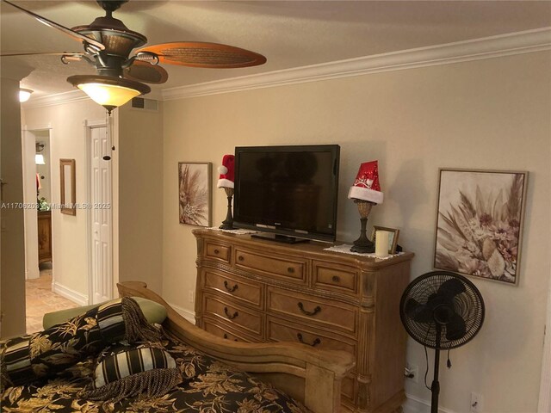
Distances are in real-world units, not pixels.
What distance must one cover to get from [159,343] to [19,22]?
199cm

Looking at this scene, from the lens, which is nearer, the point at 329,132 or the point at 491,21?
the point at 491,21

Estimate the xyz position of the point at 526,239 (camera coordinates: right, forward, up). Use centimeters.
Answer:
(145, 247, -19)

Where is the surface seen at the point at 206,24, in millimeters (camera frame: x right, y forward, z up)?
(-386, 2379, 1015)

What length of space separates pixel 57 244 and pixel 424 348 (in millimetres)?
4877

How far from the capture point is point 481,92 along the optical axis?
103 inches

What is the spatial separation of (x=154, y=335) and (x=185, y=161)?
2.77 m

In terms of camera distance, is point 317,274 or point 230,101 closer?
point 317,274

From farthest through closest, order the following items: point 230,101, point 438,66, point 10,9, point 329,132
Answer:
point 230,101, point 329,132, point 438,66, point 10,9

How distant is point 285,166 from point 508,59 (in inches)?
62.7

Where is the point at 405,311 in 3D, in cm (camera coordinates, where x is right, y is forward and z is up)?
(79, 258, -63)

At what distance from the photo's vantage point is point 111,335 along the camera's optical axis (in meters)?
1.92

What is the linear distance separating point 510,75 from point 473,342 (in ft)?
5.38

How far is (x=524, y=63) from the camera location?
8.06 feet

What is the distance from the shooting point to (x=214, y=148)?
4.29m

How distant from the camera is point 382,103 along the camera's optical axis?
304 cm

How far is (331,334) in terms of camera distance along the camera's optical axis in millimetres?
2766

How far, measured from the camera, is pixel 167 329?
2385 mm

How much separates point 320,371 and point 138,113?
362 centimetres

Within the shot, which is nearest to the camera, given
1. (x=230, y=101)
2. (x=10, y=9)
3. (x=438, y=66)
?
(x=10, y=9)

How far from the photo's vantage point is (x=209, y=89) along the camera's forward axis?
421 centimetres

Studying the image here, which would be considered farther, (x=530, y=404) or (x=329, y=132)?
(x=329, y=132)

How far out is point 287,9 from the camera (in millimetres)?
2141
